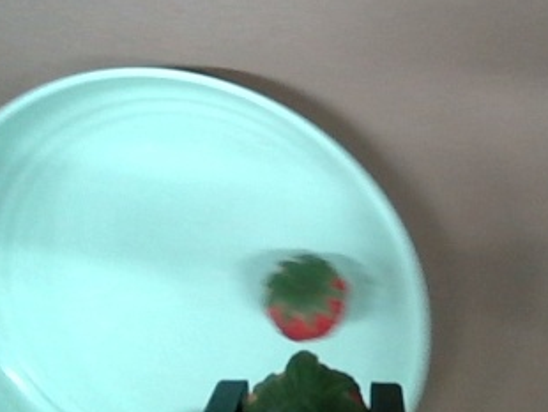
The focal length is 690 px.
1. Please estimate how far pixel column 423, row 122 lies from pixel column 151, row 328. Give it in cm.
about 14.5 centimeters
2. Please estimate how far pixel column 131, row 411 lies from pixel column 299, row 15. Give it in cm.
about 19.0 centimeters
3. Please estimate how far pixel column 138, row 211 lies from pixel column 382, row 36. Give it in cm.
about 11.9 centimeters
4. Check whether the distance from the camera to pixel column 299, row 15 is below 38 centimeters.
yep
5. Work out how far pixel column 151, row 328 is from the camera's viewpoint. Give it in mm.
about 302 millimeters
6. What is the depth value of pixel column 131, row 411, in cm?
about 31.7 centimeters
